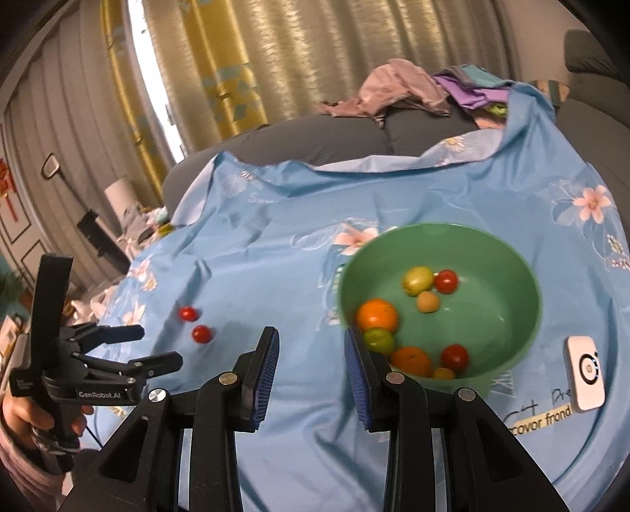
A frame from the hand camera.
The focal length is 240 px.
The point at (466, 289) sits 26 centimetres from the camera.
The point at (265, 195) sits 65 centimetres from the camera.
The point at (477, 369) sits 18 centimetres from the camera.
The green bowl @ (508, 331) sits 19 centimetres from the camera.
The point at (256, 143) sits 62 centimetres from the camera.
The point at (178, 186) sits 69 centimetres from the camera.
